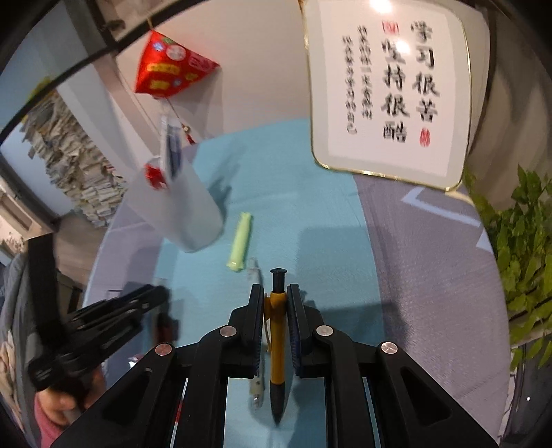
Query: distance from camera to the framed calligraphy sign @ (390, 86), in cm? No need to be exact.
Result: 16 cm
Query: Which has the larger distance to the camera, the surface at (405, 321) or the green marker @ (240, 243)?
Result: the green marker @ (240, 243)
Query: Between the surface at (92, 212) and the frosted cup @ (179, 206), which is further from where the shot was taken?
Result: the surface at (92, 212)
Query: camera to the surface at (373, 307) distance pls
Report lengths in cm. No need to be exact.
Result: 16 cm
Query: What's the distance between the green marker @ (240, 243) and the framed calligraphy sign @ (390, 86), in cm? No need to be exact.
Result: 23 cm
